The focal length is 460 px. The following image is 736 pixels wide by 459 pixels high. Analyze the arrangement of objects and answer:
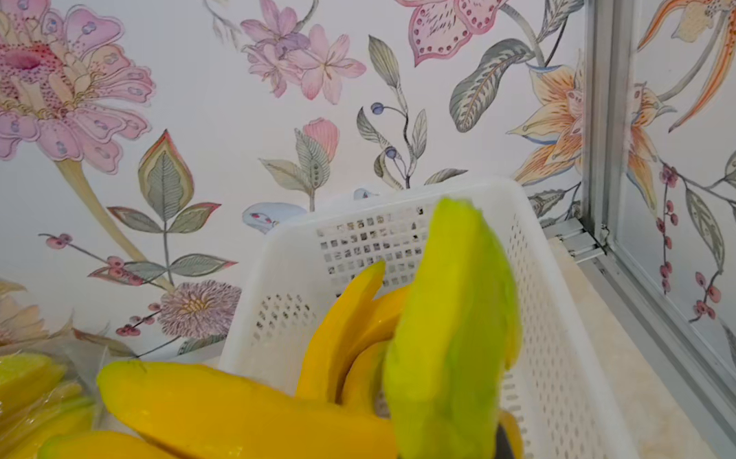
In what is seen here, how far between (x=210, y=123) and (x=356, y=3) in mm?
160

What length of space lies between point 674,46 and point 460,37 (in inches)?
7.61

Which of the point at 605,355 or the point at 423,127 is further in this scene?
the point at 423,127

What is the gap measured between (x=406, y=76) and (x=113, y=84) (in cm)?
23.6

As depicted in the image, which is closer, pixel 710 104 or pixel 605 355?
pixel 710 104

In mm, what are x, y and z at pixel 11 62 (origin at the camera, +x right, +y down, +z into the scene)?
(-255, -117, 397)

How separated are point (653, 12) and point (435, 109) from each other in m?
0.221

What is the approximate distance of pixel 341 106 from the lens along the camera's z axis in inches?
17.35

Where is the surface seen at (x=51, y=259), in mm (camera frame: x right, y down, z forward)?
(-276, 22, 493)

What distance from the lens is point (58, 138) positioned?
431 mm

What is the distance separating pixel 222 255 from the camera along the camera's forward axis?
512mm

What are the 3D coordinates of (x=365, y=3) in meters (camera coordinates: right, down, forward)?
(0.000, -0.182, 0.395)

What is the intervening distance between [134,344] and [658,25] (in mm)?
607

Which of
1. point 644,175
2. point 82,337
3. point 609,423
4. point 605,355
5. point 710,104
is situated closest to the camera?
point 609,423

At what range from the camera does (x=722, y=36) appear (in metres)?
0.296

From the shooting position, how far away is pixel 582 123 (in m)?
0.481

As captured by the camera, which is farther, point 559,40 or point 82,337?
point 82,337

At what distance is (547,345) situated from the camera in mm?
350

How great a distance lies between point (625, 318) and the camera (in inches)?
17.10

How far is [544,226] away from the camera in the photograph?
22.00 inches

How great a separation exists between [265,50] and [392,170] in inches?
6.23

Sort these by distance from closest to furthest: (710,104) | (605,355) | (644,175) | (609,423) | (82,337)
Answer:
(609,423)
(710,104)
(605,355)
(644,175)
(82,337)

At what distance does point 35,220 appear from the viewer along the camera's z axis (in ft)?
1.538
